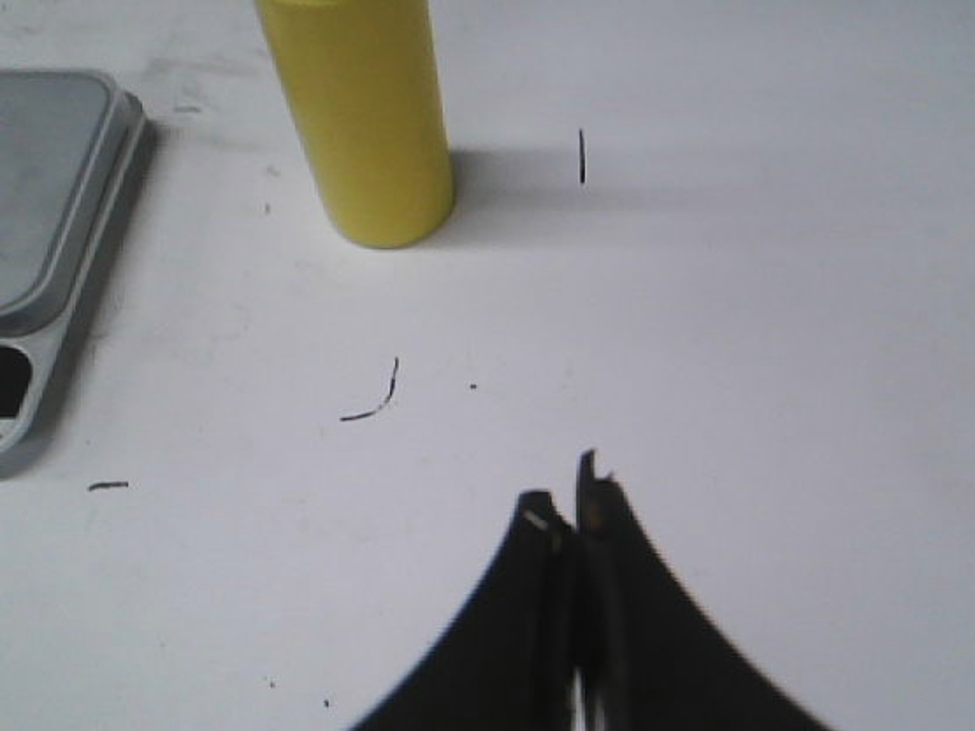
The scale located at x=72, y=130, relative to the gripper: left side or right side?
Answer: Left.
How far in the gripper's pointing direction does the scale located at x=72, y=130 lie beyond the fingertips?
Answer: 302 mm.
